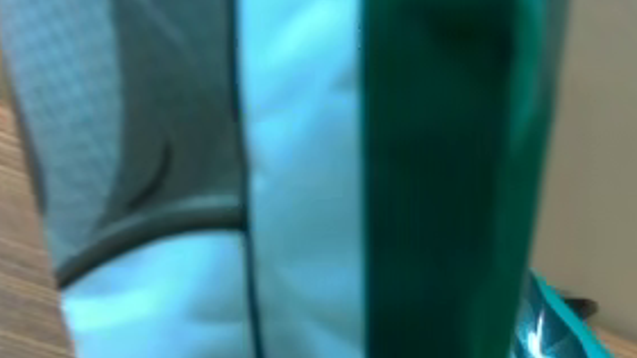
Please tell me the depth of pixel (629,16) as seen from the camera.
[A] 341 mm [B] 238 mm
B

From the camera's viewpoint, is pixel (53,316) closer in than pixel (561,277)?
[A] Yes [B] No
A

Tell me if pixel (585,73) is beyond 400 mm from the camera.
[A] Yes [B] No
B

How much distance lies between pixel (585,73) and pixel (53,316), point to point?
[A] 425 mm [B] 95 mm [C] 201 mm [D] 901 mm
C

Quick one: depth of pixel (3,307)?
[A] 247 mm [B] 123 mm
A

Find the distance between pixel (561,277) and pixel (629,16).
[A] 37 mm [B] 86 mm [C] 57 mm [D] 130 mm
D

